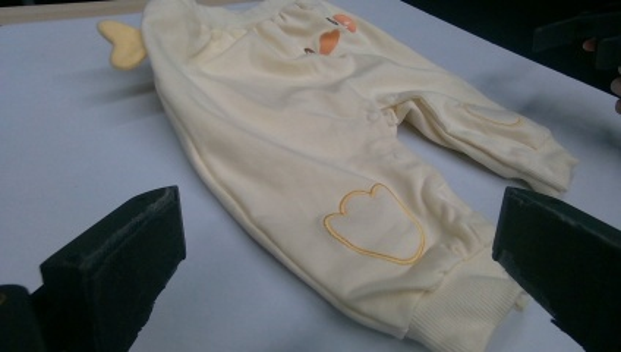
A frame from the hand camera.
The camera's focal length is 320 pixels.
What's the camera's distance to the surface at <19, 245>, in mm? 153 mm.
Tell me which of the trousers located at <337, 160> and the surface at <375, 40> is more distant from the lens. The surface at <375, 40>.
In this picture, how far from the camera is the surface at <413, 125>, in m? 0.301 m.
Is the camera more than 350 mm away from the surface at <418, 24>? Yes.
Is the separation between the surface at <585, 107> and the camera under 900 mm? Yes.
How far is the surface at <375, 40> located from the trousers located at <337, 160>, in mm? 225 mm.
